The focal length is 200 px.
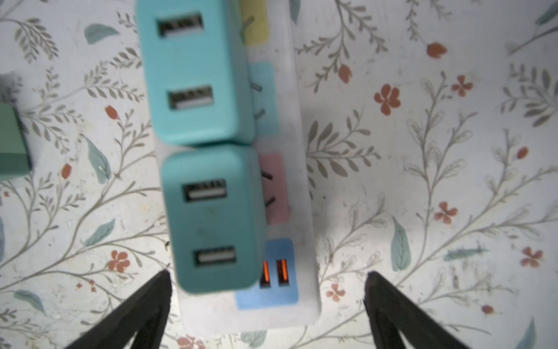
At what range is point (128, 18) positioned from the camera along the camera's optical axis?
0.13 meters

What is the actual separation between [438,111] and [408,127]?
0.02 m

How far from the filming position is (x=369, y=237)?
0.429 ft

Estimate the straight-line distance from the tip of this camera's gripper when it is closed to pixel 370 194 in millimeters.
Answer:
84

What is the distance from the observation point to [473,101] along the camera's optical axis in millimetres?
123

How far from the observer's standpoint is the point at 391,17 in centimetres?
12.1

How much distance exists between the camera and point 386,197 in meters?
0.13

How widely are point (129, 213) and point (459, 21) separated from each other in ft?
0.79

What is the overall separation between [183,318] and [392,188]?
0.468 feet

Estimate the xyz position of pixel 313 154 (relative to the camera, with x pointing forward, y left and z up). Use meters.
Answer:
(0.128, -0.029, 0.010)

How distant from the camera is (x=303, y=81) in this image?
0.12m

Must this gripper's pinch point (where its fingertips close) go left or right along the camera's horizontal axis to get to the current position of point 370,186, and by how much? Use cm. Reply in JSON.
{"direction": "right", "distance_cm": 6.8}

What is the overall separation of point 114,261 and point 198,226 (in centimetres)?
12.8

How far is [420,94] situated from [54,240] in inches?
10.39

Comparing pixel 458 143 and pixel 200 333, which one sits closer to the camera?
pixel 200 333

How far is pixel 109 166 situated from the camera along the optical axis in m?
0.13

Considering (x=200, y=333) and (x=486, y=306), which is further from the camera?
(x=486, y=306)

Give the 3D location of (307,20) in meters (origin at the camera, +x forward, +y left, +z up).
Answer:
(0.123, -0.024, 0.088)

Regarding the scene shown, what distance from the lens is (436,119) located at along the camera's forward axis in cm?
12.4

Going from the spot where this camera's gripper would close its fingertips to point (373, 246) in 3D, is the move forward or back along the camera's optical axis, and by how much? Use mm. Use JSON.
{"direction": "forward", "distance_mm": 37}

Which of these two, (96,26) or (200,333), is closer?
(200,333)

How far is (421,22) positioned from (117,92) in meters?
0.20

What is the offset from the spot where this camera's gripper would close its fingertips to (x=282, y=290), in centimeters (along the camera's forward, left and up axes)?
(0.4, -0.8, -0.6)

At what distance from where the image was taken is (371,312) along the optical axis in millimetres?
89

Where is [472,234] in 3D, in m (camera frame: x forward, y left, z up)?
(0.128, -0.134, -0.040)
